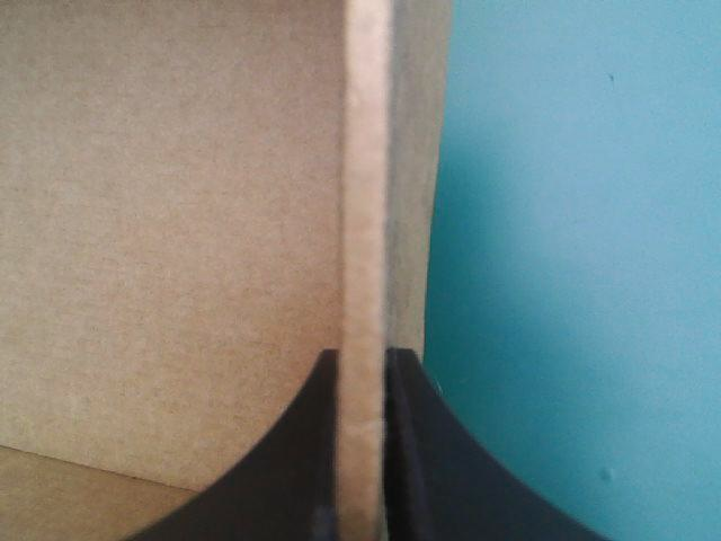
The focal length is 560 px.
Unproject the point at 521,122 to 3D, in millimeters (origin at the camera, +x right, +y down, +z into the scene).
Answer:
(73, -55, 254)

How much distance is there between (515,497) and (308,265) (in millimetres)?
98

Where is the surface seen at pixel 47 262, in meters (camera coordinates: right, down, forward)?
(-0.093, 0.005, 0.168)

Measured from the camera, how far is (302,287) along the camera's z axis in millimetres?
158

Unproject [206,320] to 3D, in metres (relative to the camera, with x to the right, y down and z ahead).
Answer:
(-0.044, 0.022, 0.162)

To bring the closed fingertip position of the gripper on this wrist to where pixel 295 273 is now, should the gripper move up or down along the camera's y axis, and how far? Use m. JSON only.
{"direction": "up", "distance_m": 0.024}

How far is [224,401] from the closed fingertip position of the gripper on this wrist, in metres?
0.06

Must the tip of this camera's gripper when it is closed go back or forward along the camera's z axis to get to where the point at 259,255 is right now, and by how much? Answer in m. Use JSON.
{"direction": "forward", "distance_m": 0.036}

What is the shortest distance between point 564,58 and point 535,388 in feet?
0.48

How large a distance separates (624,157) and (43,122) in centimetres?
22.0

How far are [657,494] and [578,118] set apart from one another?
0.16 meters

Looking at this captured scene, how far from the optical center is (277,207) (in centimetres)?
15.7

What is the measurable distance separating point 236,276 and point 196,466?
58mm

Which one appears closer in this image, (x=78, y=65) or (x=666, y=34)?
(x=78, y=65)

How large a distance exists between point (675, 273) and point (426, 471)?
197mm

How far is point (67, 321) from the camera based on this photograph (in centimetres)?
16.9

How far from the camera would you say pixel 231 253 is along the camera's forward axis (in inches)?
6.28

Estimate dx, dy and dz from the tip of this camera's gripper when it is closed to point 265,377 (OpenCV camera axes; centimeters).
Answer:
(-2.9, 0.6, 3.9)

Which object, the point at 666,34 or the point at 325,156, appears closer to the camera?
the point at 325,156

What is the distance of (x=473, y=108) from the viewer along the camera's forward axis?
261 millimetres

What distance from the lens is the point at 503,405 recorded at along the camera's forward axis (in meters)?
0.24

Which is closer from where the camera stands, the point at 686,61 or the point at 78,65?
the point at 78,65

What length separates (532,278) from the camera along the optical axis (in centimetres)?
24.4

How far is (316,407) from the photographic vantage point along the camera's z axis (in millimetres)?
93

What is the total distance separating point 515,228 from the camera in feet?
0.82
